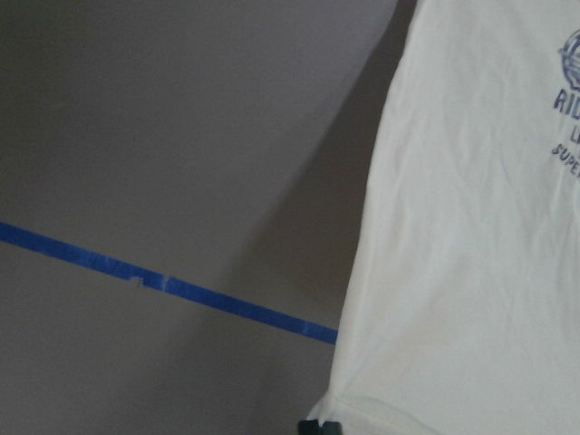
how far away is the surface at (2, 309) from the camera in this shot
About 237 mm
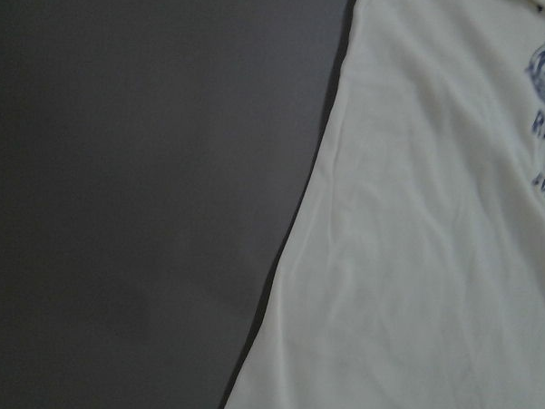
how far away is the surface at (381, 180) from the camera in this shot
About 238 mm
